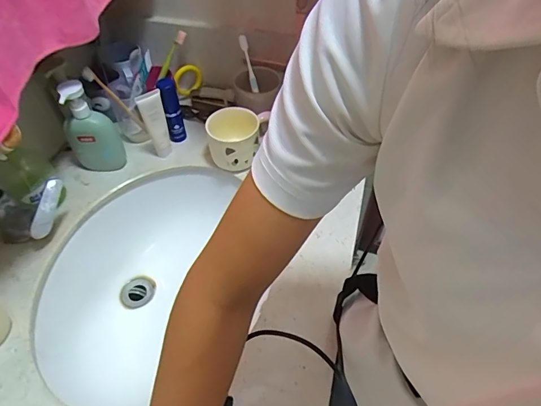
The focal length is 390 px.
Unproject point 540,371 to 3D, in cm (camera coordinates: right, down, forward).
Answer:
(13.4, 8.3, 19.3)

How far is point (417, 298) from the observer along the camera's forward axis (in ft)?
0.857

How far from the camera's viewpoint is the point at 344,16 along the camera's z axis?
0.676ft

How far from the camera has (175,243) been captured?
778 mm

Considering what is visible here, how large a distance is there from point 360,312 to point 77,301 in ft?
1.834

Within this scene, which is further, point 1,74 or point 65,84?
point 65,84

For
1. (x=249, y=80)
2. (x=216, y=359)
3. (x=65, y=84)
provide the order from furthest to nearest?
(x=249, y=80)
(x=65, y=84)
(x=216, y=359)

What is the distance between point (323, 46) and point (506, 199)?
12.0 centimetres

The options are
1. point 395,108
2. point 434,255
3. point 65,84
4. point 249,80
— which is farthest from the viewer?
point 249,80

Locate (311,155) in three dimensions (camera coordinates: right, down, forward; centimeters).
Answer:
(2.6, -2.9, 24.3)

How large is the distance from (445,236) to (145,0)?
2.467 ft

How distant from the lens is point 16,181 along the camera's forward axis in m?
0.644

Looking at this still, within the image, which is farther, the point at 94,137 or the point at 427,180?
the point at 94,137

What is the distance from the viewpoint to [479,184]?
0.188 meters

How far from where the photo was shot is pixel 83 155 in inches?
27.43

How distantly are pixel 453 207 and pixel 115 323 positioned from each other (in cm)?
76.3

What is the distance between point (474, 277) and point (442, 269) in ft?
0.059

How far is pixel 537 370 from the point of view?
0.637 ft

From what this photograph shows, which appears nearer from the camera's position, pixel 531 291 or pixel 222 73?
pixel 531 291

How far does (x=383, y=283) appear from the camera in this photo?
0.352 metres

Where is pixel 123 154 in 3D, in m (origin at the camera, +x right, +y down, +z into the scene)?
(-0.273, -0.090, 0.726)

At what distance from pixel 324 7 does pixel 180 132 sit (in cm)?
58.4

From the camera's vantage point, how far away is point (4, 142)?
1.395 ft
